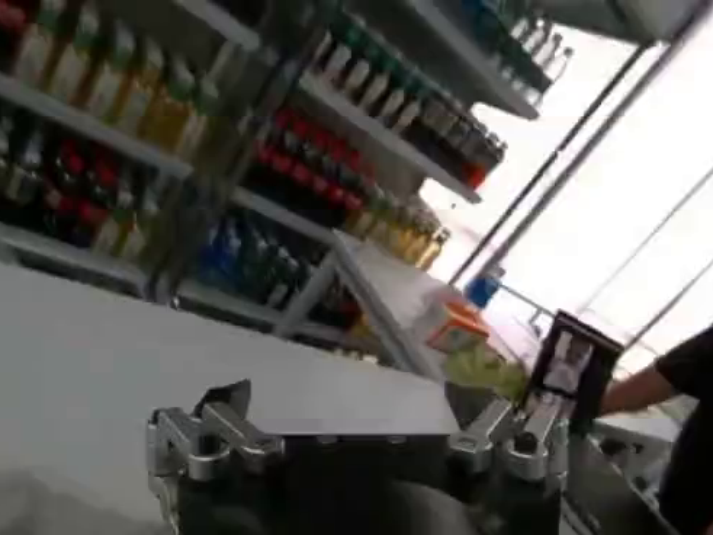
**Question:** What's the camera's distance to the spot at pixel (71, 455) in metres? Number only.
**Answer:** 0.332

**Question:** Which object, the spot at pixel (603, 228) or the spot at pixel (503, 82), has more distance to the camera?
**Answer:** spot at pixel (603, 228)

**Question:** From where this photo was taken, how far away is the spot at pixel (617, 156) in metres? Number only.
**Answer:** 3.047

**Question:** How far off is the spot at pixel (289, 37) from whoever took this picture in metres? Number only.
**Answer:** 1.065

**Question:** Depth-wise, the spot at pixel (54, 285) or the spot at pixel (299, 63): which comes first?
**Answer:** spot at pixel (54, 285)

